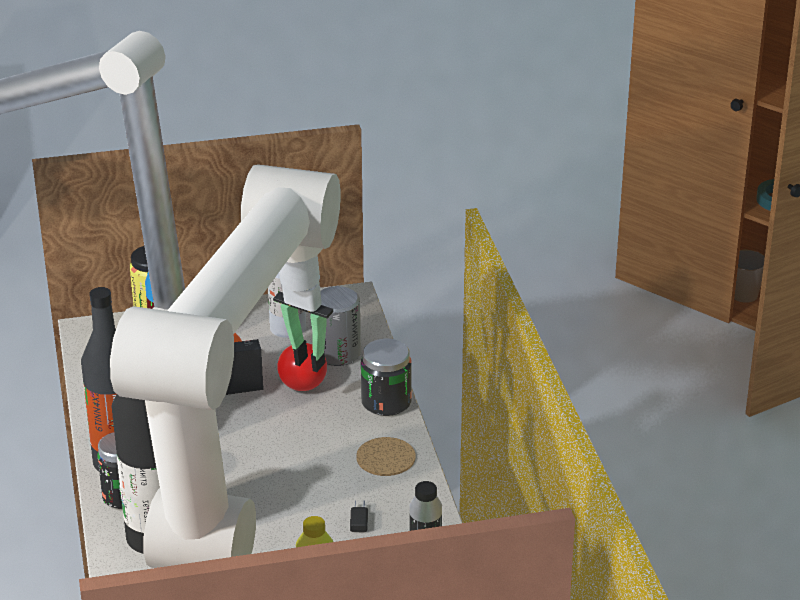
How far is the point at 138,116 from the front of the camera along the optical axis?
2.622 m

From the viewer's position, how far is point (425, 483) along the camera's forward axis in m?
2.626

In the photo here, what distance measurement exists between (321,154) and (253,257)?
830mm

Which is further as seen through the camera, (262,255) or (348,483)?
(348,483)

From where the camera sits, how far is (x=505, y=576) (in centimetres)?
216.0

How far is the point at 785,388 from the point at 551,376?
4.644ft

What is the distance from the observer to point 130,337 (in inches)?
86.13

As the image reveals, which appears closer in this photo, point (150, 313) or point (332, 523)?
point (150, 313)

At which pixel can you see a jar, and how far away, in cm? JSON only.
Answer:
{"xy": [386, 377], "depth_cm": 288.2}

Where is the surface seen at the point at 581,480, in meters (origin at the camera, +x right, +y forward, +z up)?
(0.258, 2.690, -0.256)

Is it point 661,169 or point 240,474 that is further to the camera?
point 661,169

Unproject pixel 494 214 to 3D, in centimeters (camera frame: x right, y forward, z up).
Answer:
(23.9, 478.5, 21.6)

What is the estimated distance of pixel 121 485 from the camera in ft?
8.607

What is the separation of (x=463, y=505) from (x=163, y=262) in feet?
3.358

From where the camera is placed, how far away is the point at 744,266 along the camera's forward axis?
14.622 feet

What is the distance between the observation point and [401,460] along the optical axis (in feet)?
9.292

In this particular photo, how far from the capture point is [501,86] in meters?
5.365

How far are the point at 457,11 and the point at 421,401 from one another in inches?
78.06

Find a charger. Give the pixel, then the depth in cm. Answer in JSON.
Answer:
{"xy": [359, 519], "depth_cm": 270.3}
